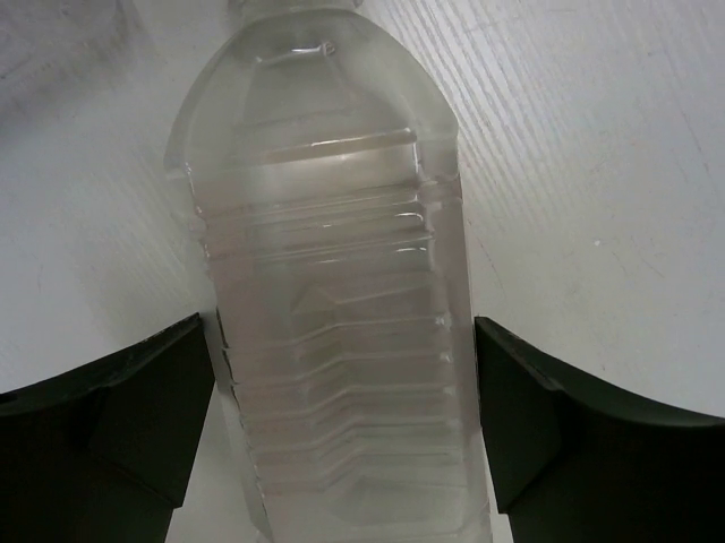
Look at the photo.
As for the spot at pixel column 60, row 503 and the spot at pixel column 28, row 274, the farther away is the spot at pixel column 28, row 274.
The spot at pixel column 577, row 76 and the spot at pixel column 369, row 404 sit about 147 millimeters from each other.
The spot at pixel column 57, row 242 lies at roughly 189 millimeters from the camera.
From where the picture was taken, the spot at pixel column 118, row 155 is about 179 millimeters away.
The distance separating the spot at pixel column 57, row 242 and the spot at pixel column 656, row 53 is roughly 254 millimeters.
